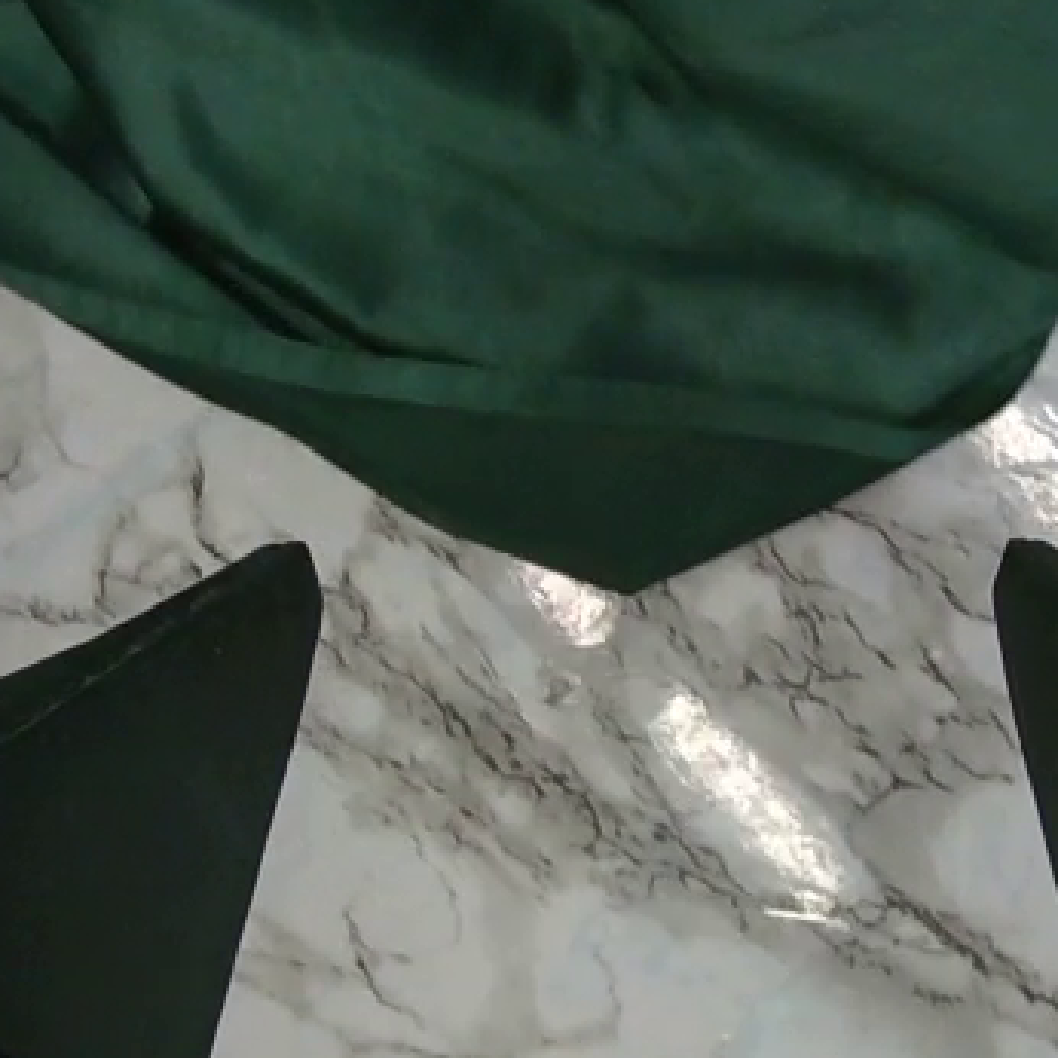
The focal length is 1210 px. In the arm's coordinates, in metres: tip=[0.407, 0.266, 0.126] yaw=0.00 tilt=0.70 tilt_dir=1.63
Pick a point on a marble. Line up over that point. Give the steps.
Marble: pixel (674, 863)
Spot straight below the gripper: (686, 443)
Error right in the image ≈ -0.005 m
Error up in the image ≈ -0.104 m
Image right, in the arm's axes = (cos(yaw), sin(yaw)) = (cos(0.00), sin(0.00)) = (1.000, 0.000)
Image up, in the arm's axes = (-sin(yaw), cos(yaw)) = (0.000, 1.000)
Move = error right × image right + error up × image up = -0.005 × (1.000, 0.000) + (-0.104) × (0.000, 1.000) = (-0.005, -0.104) m
Goal = tip + move = (0.407, 0.266) + (-0.005, -0.104) = (0.402, 0.162) m
Distance to move = √((-0.005)² + (-0.104)²) = 0.104 m
Lined up to begin with (within 0.02 m)? 0.104 ≥ 0.02, so no
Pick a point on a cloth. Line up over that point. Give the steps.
Cloth: pixel (613, 102)
Spot straight below the gripper: (686, 443)
Error right in the image ≈ -0.015 m
Error up in the image ≈ 0.065 m
Image right, in the arm's axes = (cos(yaw), sin(yaw)) = (cos(0.00), sin(0.00)) = (1.000, 0.000)
Image up, in the arm's axes = (-sin(yaw), cos(yaw)) = (0.000, 1.000)
Move = error right × image right + error up × image up = -0.015 × (1.000, 0.000) + 0.065 × (0.000, 1.000) = (-0.015, 0.065) m
Goal = tip + move = (0.407, 0.266) + (-0.015, 0.065) = (0.392, 0.331) m
Distance to move = √((-0.015)² + 0.065²) = 0.067 m
Lined up to begin with (within 0.02 m)? 0.067 ≥ 0.02, so no
